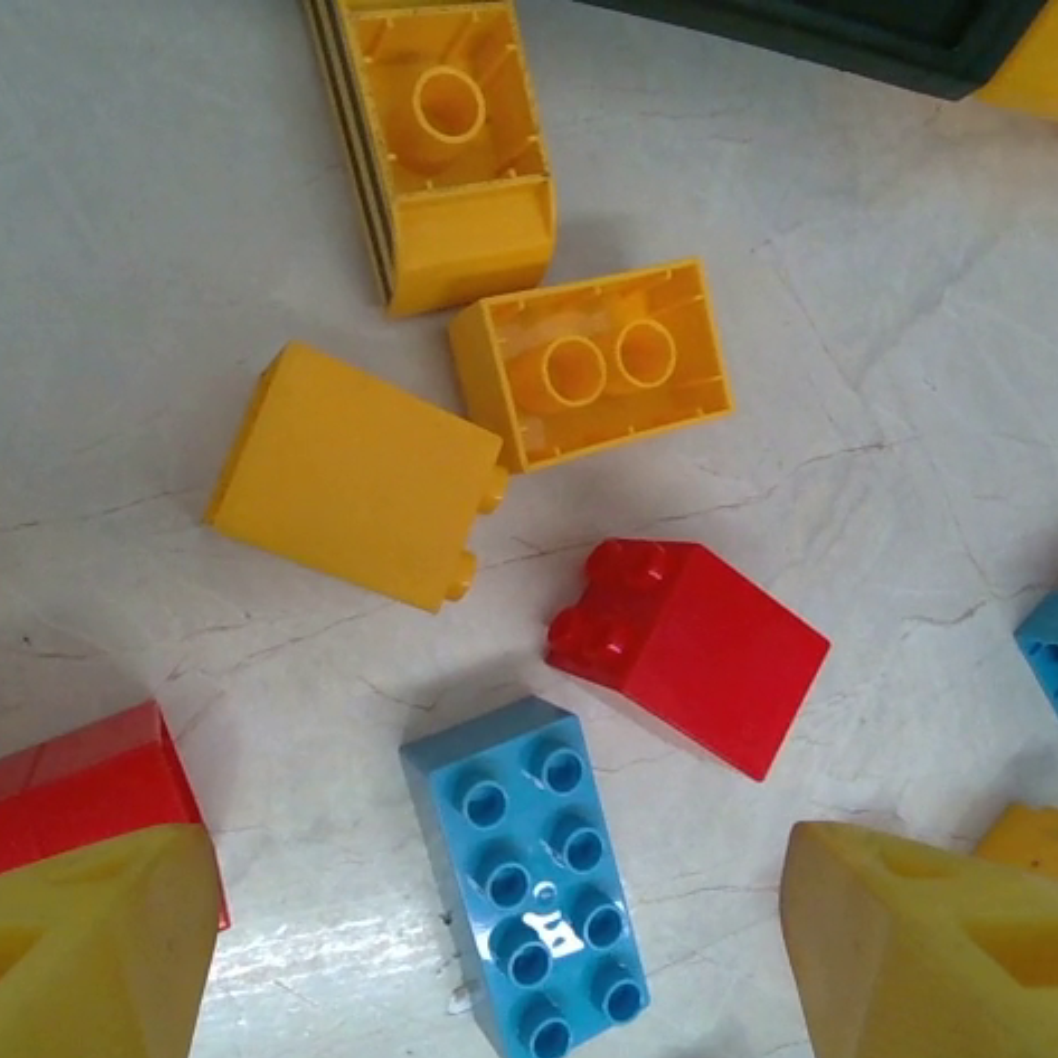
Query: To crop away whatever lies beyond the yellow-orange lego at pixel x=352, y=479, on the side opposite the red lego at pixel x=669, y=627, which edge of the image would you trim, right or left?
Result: left
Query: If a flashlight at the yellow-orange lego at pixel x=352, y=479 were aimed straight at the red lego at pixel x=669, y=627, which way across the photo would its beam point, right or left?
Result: right
